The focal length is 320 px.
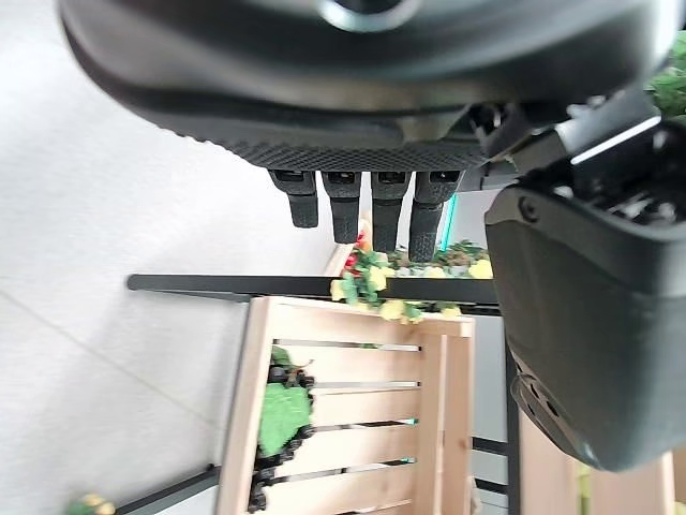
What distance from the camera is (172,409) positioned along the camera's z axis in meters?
0.702

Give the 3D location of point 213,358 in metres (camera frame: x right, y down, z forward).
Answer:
(-0.364, 0.227, 0.806)

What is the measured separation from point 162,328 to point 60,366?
6.97 inches

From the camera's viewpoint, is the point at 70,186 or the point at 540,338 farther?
the point at 70,186

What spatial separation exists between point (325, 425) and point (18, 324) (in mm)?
497

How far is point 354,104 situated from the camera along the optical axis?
0.052 metres

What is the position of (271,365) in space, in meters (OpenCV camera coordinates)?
(-0.114, 0.126, 0.417)

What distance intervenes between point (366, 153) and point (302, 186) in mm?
58

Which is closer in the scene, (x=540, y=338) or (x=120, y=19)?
(x=120, y=19)

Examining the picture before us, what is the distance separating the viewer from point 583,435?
0.244 ft

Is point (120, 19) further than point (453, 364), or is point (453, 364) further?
point (453, 364)

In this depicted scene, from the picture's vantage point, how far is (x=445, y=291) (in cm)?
38.1

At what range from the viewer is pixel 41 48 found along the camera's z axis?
51.0 cm

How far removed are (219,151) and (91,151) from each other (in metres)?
0.296

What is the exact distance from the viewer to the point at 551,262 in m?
0.062

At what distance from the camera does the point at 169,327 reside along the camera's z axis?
0.703 metres

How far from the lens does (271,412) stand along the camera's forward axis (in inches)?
15.42

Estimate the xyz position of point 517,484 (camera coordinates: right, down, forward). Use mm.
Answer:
(156, 215, 320)

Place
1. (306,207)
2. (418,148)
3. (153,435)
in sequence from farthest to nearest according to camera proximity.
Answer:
(153,435) → (306,207) → (418,148)

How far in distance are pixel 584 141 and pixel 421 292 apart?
34.8 centimetres

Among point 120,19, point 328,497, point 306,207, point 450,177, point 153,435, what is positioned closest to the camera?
point 120,19

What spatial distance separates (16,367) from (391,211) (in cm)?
65.7

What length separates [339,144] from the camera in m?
0.063
